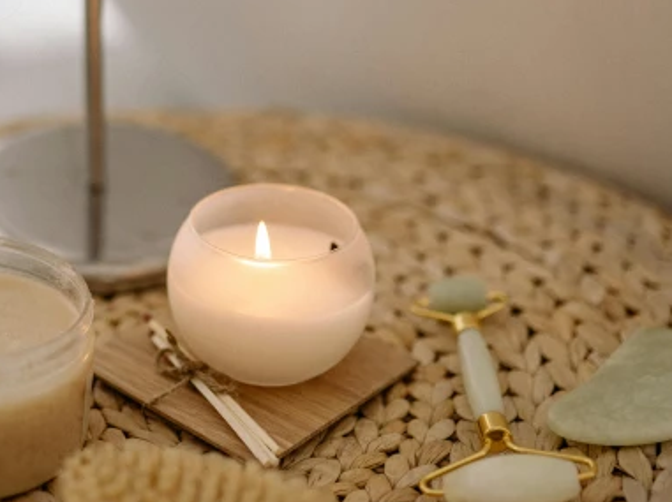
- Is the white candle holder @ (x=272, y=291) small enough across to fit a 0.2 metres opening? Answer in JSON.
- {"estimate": true}
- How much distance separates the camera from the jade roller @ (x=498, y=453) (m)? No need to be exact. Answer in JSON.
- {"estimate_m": 0.69}
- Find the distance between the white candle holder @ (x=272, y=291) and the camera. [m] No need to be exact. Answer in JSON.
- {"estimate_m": 0.70}
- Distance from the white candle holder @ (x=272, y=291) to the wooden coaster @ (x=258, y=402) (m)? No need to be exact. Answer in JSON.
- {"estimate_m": 0.04}
